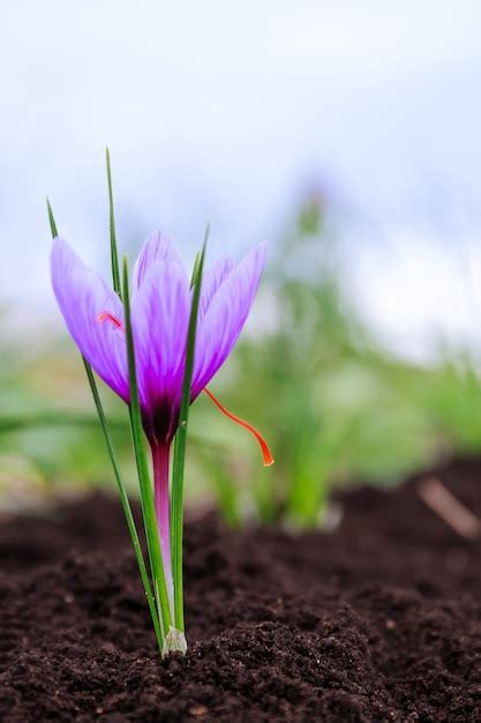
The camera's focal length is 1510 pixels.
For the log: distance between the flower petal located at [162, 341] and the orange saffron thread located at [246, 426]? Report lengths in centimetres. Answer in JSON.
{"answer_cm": 3.1}

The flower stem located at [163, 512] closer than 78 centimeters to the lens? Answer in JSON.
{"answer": true}

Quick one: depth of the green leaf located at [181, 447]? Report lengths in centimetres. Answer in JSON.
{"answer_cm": 31.5}

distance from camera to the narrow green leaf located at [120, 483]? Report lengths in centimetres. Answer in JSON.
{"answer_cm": 32.1}

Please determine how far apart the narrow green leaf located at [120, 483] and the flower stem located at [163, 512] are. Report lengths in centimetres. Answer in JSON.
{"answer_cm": 1.3}

